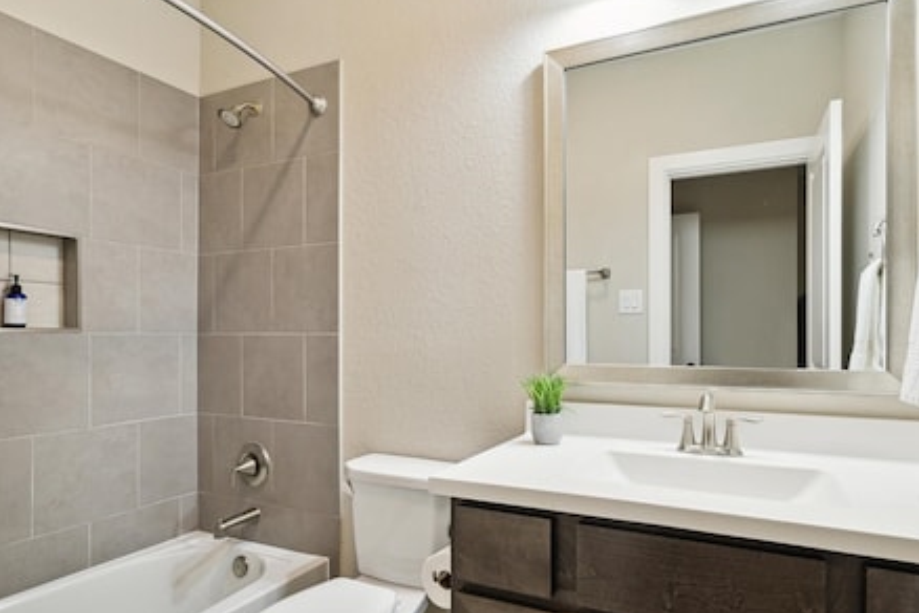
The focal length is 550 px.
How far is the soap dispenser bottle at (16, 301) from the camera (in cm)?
162.7
